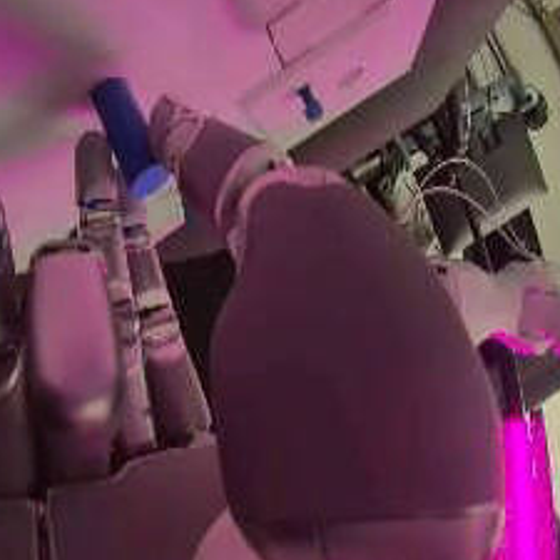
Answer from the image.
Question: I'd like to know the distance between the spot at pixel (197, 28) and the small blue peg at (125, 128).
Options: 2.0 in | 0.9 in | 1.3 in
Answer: 2.0 in

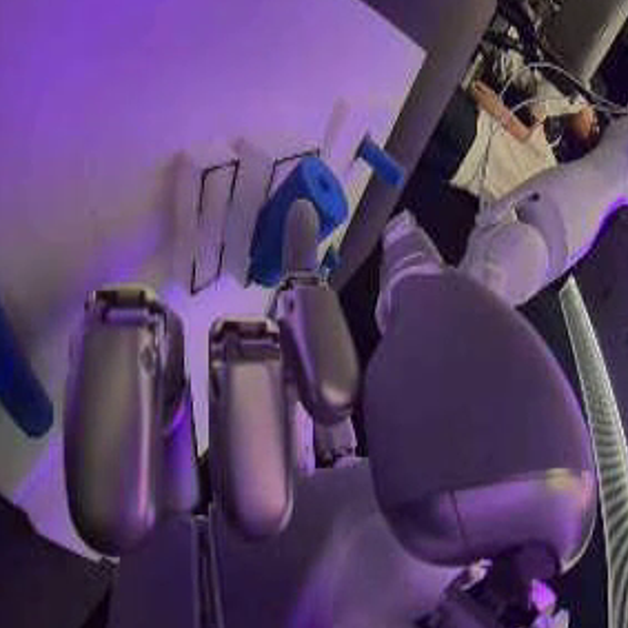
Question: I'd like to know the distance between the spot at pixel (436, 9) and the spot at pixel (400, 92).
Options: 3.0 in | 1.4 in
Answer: 3.0 in

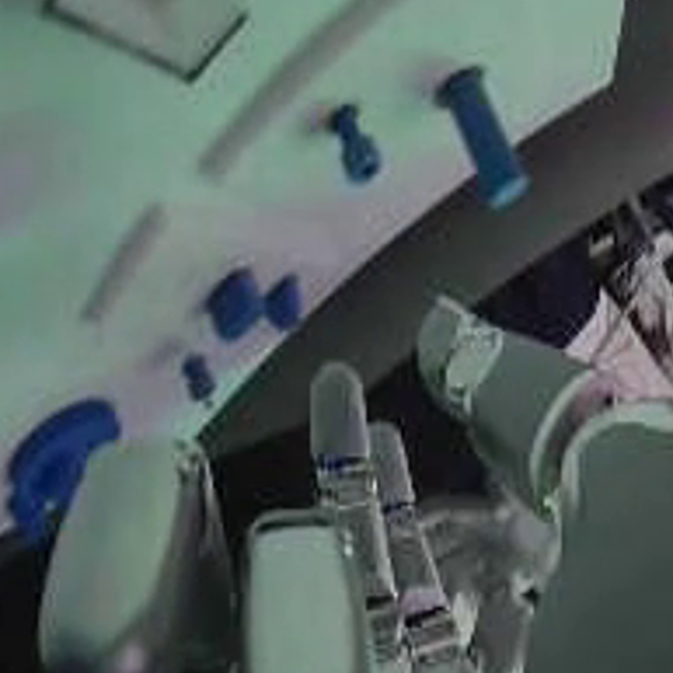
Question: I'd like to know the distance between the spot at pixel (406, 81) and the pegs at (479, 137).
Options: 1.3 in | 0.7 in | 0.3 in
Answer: 1.3 in

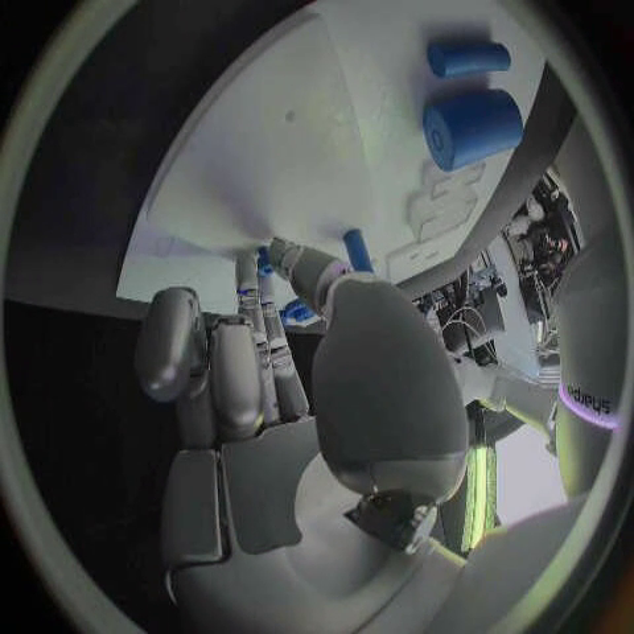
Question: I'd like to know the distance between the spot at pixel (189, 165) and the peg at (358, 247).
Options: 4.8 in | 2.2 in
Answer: 4.8 in

